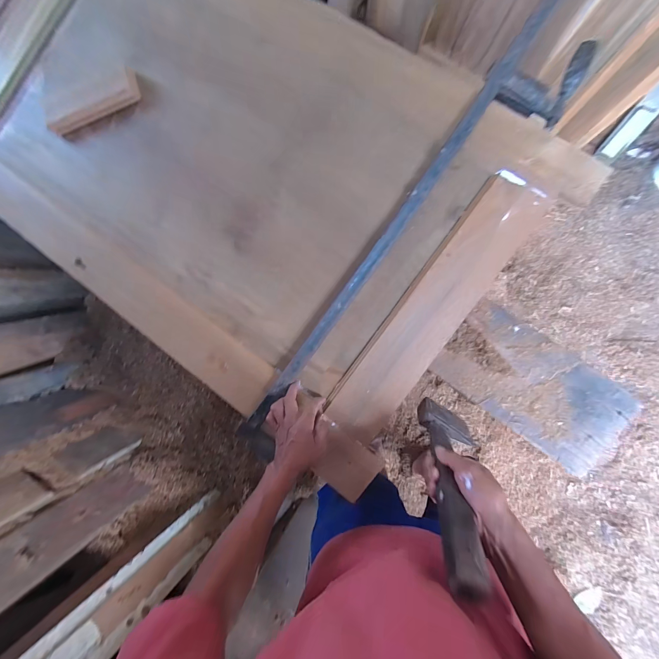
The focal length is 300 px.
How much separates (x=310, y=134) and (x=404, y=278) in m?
0.364

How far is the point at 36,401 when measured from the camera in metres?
0.740

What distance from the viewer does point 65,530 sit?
0.594 metres

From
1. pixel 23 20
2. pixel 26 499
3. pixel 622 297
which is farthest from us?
pixel 622 297

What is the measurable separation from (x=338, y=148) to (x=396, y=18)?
0.977m

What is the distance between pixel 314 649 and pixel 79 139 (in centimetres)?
104.4

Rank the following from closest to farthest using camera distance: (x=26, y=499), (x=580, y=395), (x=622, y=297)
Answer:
(x=580, y=395)
(x=26, y=499)
(x=622, y=297)

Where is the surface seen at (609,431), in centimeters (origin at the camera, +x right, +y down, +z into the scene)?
(52.3, 19.1, 55.9)

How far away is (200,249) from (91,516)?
24.42 inches

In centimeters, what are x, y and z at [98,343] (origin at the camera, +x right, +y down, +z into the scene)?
(-70.4, 4.2, 90.9)

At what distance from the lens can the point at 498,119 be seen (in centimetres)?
59.2

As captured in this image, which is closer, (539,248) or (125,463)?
(125,463)

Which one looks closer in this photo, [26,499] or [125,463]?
[26,499]

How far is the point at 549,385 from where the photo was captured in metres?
0.578

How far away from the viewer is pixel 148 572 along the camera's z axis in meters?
0.614

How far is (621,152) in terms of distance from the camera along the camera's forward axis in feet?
3.890

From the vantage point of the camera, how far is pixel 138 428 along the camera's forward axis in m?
0.837

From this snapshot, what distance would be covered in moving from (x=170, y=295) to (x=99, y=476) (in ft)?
1.505

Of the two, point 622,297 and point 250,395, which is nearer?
point 250,395

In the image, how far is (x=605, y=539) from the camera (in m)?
1.245

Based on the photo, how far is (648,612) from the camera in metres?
1.217

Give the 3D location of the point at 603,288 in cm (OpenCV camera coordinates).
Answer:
(114.4, -17.0, 124.8)

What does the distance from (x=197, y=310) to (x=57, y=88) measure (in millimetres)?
658
